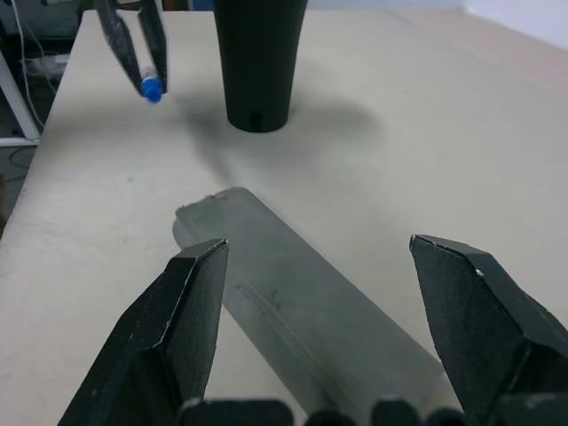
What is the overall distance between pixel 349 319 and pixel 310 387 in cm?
3.4

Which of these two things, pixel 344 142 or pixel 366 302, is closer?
pixel 366 302

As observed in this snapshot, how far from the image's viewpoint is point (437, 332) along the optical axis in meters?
0.086

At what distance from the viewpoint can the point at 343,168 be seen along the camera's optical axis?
0.281 m

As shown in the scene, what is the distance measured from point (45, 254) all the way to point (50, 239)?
0.012m

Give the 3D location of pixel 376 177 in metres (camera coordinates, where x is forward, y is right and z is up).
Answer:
(0.275, 0.076, 0.028)

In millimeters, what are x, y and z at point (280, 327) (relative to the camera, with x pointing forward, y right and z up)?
(152, 1, -50)

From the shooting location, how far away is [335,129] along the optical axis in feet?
1.066

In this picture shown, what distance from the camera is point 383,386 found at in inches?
5.37

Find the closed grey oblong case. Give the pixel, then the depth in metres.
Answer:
[293, 294], 0.165 metres

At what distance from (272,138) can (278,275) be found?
6.51 inches

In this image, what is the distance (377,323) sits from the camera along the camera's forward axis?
15.8cm

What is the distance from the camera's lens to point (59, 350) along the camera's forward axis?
0.162 m

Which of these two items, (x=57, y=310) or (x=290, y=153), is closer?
(x=57, y=310)

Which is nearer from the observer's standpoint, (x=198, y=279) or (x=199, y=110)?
(x=198, y=279)

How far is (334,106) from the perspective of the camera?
1.164ft

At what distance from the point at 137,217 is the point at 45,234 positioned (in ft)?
0.176

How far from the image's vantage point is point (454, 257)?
0.262ft
